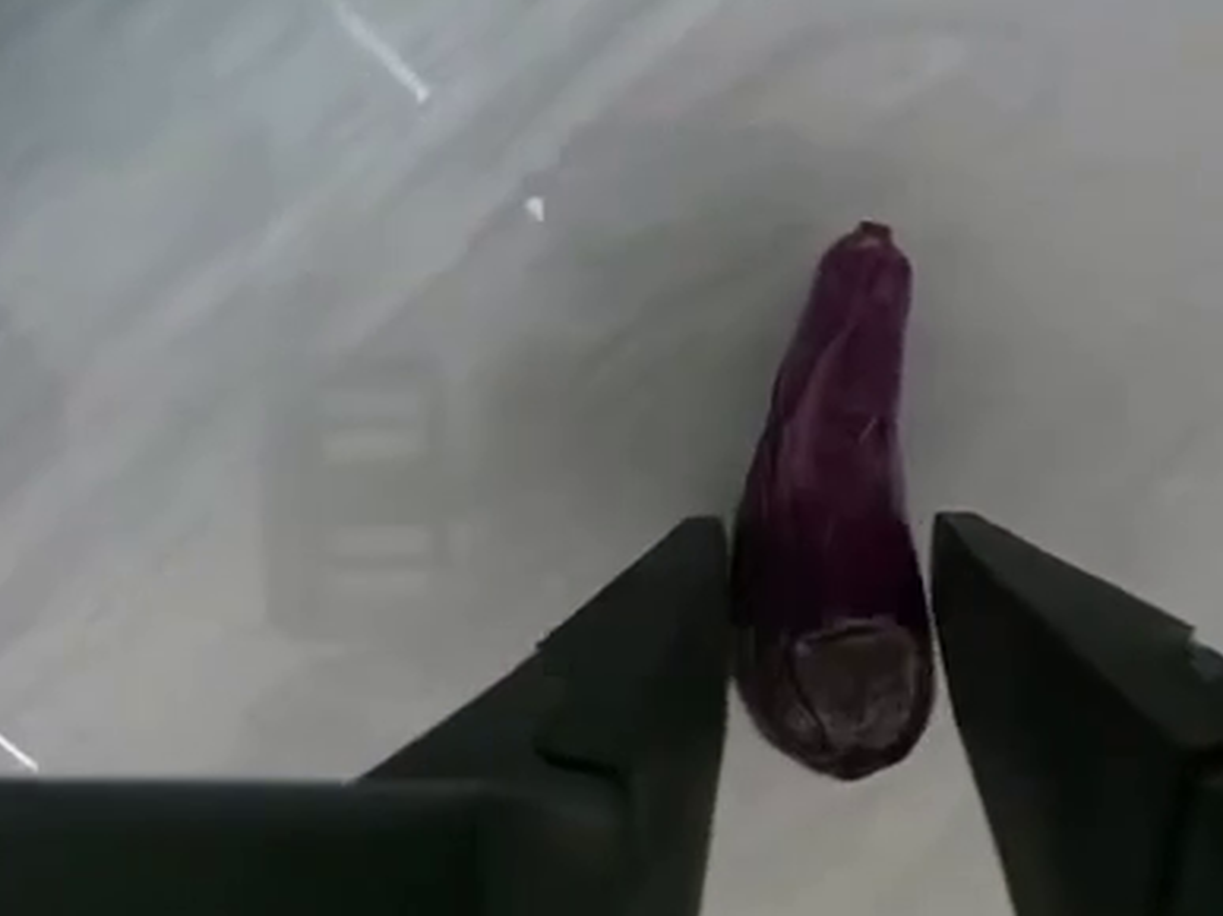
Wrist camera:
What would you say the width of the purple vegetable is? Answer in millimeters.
About 16 mm
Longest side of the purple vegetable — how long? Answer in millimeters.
About 46 mm
